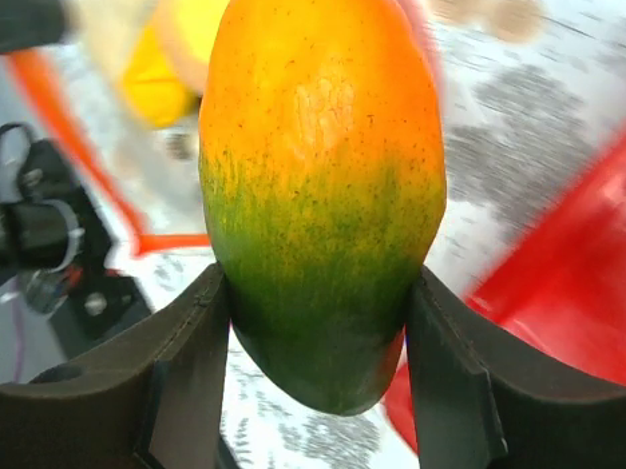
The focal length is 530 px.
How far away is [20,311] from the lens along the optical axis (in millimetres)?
545

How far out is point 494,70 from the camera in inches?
12.03

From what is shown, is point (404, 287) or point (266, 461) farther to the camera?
point (266, 461)

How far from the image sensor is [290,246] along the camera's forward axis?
113mm

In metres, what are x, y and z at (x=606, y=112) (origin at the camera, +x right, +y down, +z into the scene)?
(0.160, -0.066, 0.276)

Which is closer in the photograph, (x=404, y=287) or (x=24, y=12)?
(x=404, y=287)

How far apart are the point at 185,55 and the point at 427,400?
0.663 feet

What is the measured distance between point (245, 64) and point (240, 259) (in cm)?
4.4

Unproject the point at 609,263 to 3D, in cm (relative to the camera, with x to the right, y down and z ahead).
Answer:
(15.8, 1.6, 27.5)

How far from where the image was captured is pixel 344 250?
0.368ft

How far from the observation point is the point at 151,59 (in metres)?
0.302

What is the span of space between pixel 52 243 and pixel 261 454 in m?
0.251

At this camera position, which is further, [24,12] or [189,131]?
[189,131]

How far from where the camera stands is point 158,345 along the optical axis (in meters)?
0.089

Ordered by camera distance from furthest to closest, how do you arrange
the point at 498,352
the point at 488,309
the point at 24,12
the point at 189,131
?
the point at 189,131
the point at 488,309
the point at 24,12
the point at 498,352

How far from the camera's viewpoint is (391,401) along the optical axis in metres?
0.257

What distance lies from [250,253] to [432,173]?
0.044 meters

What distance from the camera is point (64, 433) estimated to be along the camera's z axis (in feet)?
0.168

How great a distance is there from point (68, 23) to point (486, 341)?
0.535 ft

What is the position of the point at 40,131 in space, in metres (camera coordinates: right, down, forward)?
(-0.267, -0.101, 0.515)

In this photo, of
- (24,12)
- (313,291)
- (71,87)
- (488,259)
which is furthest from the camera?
(71,87)

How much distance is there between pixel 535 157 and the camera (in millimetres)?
295

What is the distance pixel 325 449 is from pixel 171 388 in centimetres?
31.5
